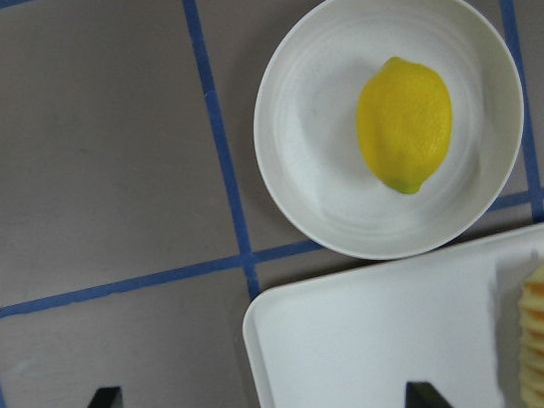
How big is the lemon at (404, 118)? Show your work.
Actual size ≈ 8.0 cm
Edges: (384, 182), (422, 65)
Apparent size = √((422 - 384)² + (182 - 65)²) = 123 px
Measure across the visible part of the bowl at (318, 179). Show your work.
Actual size ≈ 19.6 cm
Edges: (254, 123), (522, 123)
Apparent size = 522 - 254 = 268 px
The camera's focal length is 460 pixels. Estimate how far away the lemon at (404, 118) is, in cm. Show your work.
Depth = focal length × actual size / apparent size = 460 × 8.0 / 123 = 29.9 cm
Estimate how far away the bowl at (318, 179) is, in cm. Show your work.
Depth = focal length × actual size / apparent size = 460 × 19.6 / 268 = 33.6 cm
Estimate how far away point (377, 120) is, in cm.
31.2
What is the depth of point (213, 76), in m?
0.360
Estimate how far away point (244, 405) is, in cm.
40.4
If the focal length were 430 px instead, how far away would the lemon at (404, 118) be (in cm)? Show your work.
Depth = focal length × actual size / apparent size = 430 × 8.0 / 123 = 28.0 cm
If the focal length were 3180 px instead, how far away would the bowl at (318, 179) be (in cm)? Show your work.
Depth = focal length × actual size / apparent size = 3180 × 19.6 / 268 = 232.6 cm
